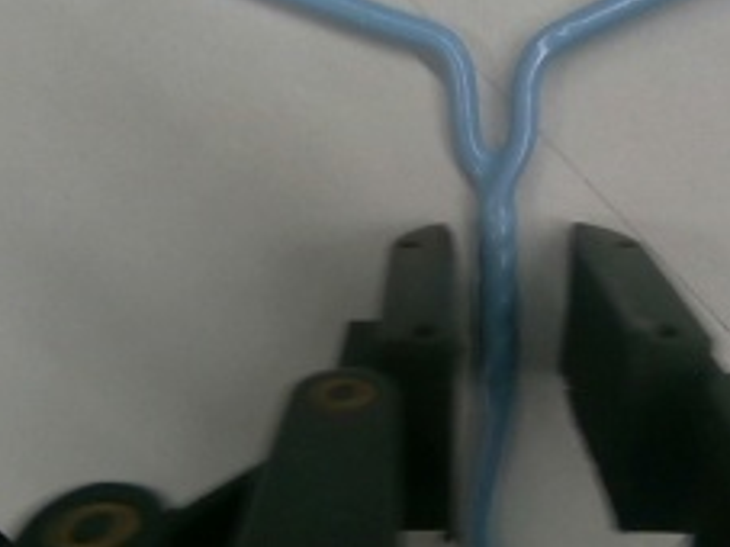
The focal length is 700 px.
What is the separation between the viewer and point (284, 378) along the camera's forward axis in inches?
4.52

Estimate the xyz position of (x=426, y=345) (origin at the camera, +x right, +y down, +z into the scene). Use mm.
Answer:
(6, 7, 72)

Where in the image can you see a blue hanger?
(496, 265)

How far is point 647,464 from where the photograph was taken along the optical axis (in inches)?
2.71

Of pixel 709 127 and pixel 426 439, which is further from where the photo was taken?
pixel 709 127

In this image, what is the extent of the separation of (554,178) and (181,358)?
6.6 cm

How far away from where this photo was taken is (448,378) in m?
0.072

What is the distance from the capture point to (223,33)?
0.356 feet

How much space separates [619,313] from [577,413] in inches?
0.69

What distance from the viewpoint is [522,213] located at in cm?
10.6

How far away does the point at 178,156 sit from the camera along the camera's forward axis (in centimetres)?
11.2

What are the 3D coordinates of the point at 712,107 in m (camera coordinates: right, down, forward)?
(0.053, -0.025, 0.100)

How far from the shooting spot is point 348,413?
0.223ft

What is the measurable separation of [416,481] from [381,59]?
63 millimetres

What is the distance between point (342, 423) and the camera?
67mm

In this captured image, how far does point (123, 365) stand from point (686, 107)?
3.84 inches

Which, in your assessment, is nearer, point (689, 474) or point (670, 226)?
point (689, 474)
